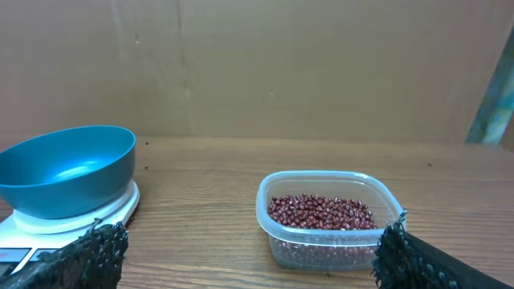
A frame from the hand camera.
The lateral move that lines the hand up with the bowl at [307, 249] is 5 centimeters right.
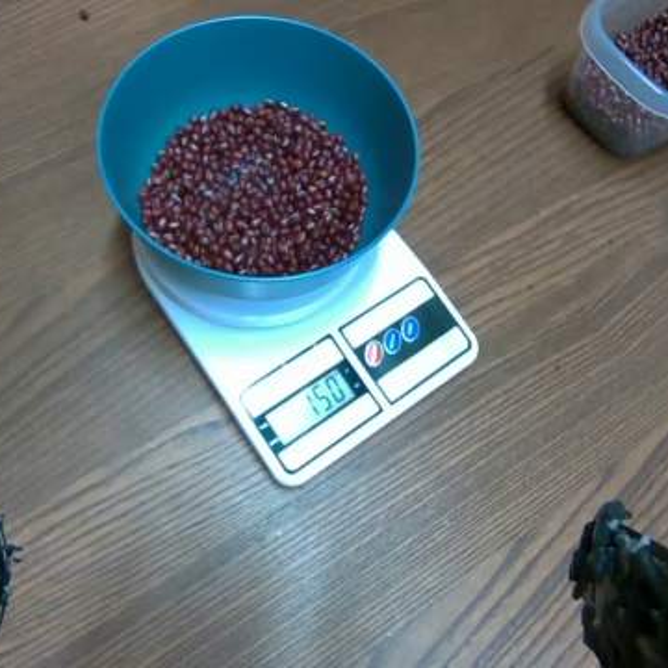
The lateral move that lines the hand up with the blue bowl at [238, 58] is 4 centimeters left.
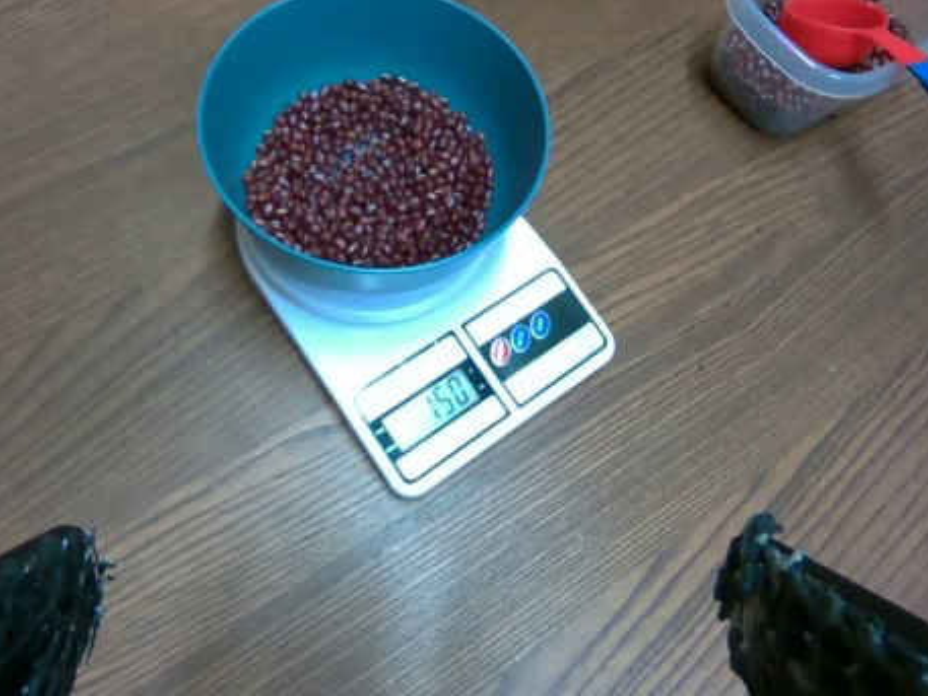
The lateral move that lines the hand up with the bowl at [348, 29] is 4 centimeters left.
